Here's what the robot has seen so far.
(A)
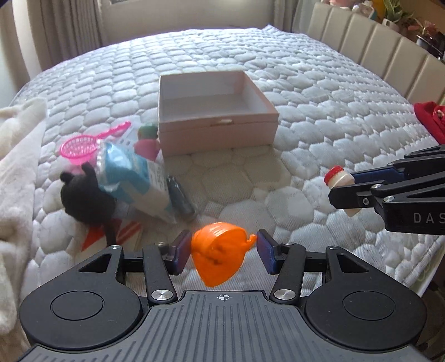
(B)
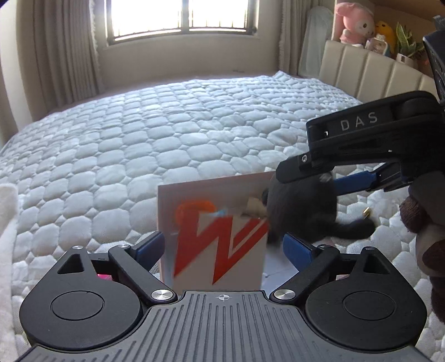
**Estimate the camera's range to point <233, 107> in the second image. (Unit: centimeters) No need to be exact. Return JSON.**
{"result_cm": 68}

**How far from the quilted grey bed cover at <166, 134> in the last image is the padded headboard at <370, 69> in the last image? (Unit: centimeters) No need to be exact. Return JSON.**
{"result_cm": 120}

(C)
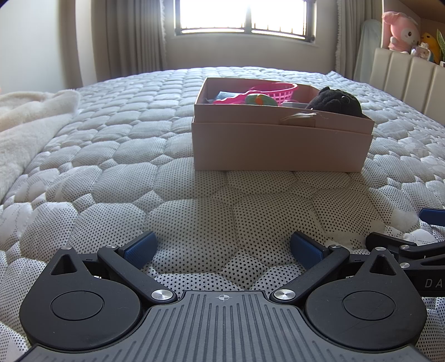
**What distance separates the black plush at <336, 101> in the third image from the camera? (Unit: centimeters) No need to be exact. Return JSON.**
{"result_cm": 19}

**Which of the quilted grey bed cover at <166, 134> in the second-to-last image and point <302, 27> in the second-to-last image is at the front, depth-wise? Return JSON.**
{"result": "quilted grey bed cover at <166, 134> in the second-to-last image"}

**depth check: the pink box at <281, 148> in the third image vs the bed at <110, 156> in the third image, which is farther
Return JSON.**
{"result": "bed"}

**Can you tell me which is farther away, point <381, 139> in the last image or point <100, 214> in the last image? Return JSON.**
{"result": "point <381, 139> in the last image"}

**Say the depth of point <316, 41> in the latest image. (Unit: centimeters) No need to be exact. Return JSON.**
{"result_cm": 159}

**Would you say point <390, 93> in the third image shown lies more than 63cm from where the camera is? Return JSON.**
{"result": true}

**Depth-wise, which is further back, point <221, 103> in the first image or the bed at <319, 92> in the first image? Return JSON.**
{"result": "bed at <319, 92> in the first image"}

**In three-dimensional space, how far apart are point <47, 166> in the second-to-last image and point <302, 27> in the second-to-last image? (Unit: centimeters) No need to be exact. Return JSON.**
{"result_cm": 230}

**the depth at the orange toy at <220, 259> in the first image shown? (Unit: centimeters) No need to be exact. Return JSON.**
{"result_cm": 13}

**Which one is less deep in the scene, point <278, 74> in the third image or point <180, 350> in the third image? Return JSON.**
{"result": "point <180, 350> in the third image"}

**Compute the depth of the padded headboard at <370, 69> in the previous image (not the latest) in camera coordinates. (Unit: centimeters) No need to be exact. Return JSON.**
{"result_cm": 86}

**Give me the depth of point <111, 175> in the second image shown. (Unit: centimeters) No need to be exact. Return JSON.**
{"result_cm": 40}

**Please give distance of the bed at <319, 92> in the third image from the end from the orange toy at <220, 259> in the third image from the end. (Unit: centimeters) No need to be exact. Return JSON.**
{"result_cm": 58}

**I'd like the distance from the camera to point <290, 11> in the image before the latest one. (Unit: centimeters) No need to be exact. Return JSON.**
{"result_cm": 142}

